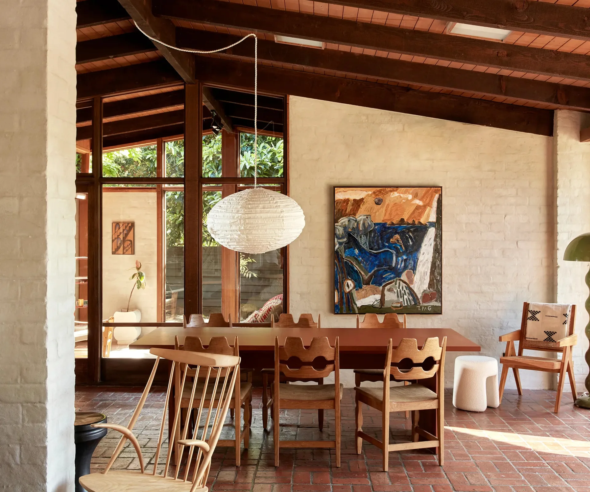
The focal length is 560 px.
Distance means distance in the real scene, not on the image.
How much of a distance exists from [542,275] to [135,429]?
4.71 metres

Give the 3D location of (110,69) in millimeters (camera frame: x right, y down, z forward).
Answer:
(-2187, -2085, 6688)

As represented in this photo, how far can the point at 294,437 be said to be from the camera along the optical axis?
4801 mm

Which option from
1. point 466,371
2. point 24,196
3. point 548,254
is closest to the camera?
point 24,196

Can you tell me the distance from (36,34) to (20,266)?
113 cm

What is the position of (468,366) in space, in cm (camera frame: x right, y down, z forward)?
(170, 118, 552)

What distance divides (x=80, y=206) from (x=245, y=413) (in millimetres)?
3579

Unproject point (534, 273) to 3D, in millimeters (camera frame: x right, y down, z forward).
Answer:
(2770, 315, 6535)

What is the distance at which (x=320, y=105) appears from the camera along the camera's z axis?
6.64 meters

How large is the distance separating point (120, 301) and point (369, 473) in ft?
12.9

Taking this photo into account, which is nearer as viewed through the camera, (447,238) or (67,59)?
(67,59)

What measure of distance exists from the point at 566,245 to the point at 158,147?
491cm

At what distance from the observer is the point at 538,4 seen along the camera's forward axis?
4020mm

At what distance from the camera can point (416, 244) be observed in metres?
6.54

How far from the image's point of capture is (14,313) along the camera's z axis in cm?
271

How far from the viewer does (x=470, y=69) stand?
18.7 ft

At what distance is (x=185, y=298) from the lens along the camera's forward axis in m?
6.75

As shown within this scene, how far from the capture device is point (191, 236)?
6.76 m

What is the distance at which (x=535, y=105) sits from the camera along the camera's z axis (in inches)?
251

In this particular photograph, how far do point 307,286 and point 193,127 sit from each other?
2335 mm

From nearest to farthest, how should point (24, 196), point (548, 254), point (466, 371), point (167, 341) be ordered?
point (24, 196) < point (167, 341) < point (466, 371) < point (548, 254)

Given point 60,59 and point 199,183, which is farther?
point 199,183

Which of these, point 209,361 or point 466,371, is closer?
point 209,361
